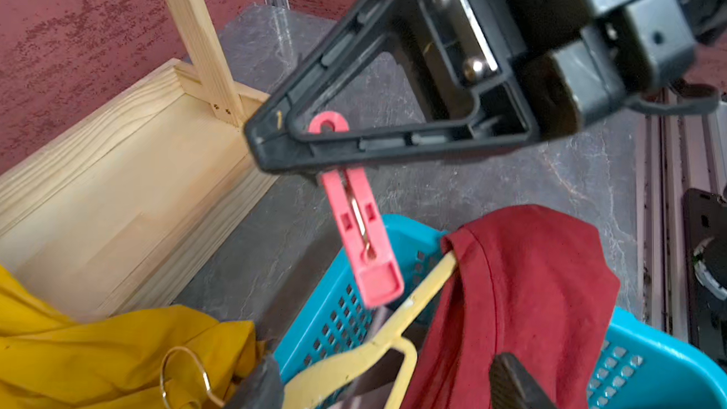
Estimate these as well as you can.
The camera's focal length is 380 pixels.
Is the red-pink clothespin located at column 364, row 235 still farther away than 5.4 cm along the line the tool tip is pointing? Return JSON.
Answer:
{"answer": false}
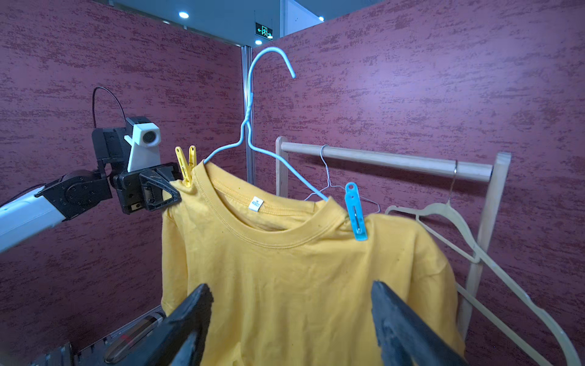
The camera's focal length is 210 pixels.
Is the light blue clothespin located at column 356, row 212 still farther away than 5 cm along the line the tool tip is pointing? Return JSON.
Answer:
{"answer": true}
